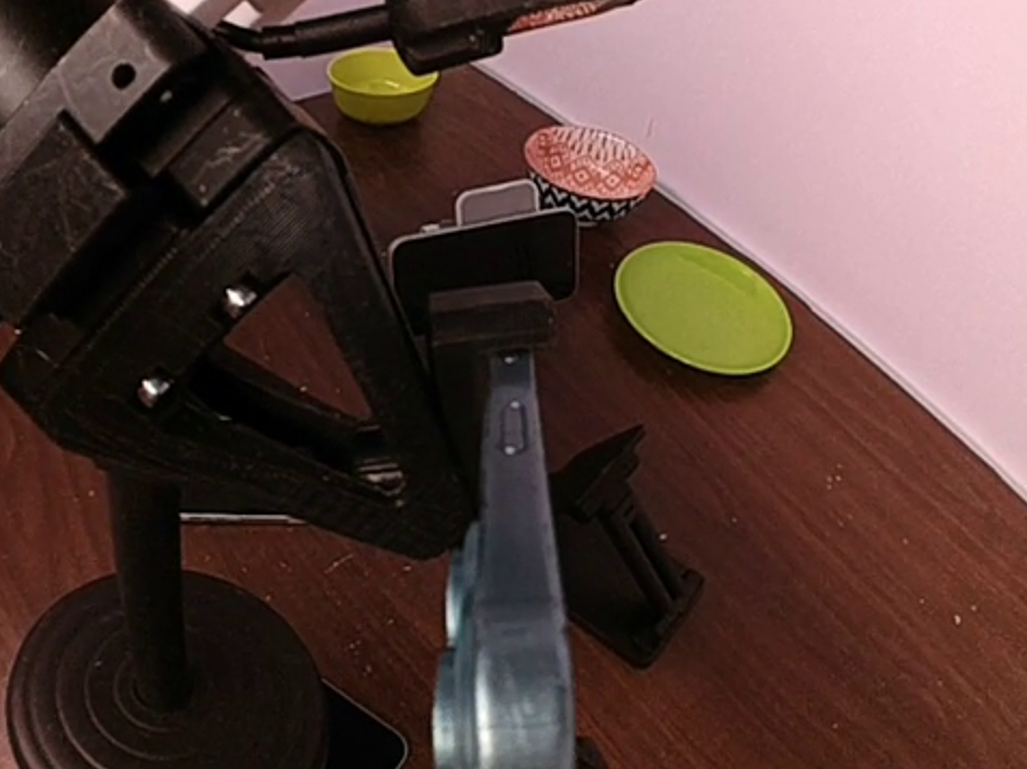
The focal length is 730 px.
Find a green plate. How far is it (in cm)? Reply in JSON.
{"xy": [696, 300], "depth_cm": 58.7}
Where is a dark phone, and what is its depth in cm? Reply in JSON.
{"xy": [369, 752], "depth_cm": 32.1}
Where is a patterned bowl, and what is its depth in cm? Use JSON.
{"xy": [591, 171], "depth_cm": 66.4}
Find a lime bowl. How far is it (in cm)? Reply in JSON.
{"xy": [360, 85], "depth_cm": 72.7}
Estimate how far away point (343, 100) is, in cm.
67.5
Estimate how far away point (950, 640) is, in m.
0.409
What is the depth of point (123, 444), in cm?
10.9
